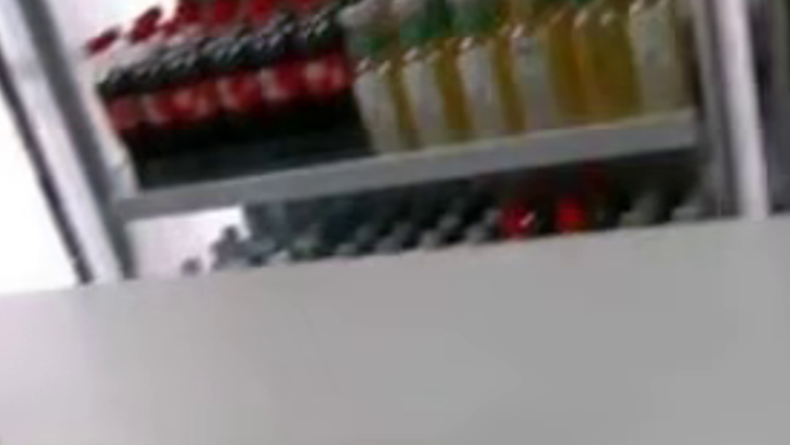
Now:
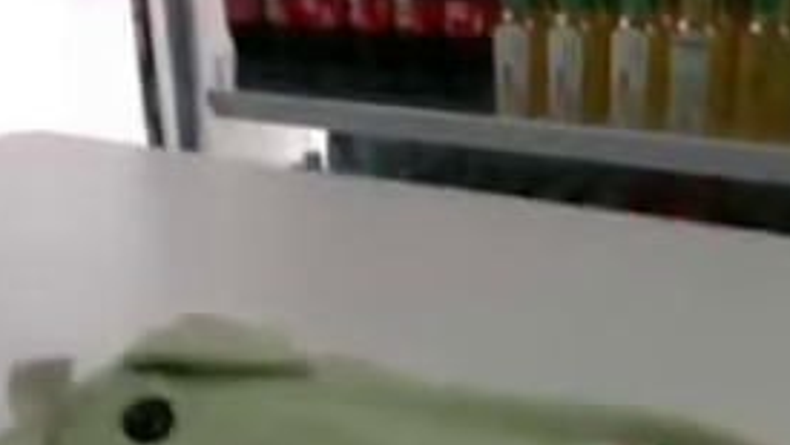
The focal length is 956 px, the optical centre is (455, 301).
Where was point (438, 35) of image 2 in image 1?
[305, 98]
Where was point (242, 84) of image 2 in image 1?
[145, 185]
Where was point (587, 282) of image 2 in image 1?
[431, 318]
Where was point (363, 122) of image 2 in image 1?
[264, 190]
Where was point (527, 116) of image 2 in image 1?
[404, 149]
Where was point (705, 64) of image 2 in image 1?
[545, 63]
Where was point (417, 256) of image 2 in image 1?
[292, 332]
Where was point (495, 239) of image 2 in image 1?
[356, 297]
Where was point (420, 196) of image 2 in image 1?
[293, 272]
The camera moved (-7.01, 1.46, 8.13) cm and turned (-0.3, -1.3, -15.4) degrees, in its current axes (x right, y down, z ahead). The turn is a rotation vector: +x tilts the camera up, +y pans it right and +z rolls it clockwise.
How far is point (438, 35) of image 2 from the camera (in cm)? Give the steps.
Same point in image 1: (305, 98)
Lens distortion: small
With the camera's turn undone = (305, 98) rotated by (0.3, 1.3, 15.4) degrees = (387, 64)
Disparity in x = 387 − 438 = -51 px
Pixels from centre = 387 − 455 = -68 px
Depth = (focal length × move right − pixels from centre × move ahead) ÷ disparity = (956 × (-7.01) − (-68) × 8.13) ÷ (-51) = (-6701.56 − (-552.84)) ÷ (-51) = -6148.72 ÷ (-51) = 120.6 cm
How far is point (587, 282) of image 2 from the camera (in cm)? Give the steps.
Same point in image 1: (431, 318)
Lens distortion: small
With the camera's turn undone = (431, 318) rotated by (0.3, 1.3, 15.4) degrees = (449, 309)
Disparity in x = 449 − 587 = -138 px
Pixels from centre = 449 − 455 = -6 px
Depth = (focal length × move right − pixels from centre × move ahead) ÷ disparity = (956 × (-7.01) − (-6) × 8.13) ÷ (-138) = (-6701.56 − (-48.78)) ÷ (-138) = -6652.78 ÷ (-138) = 48.2 cm
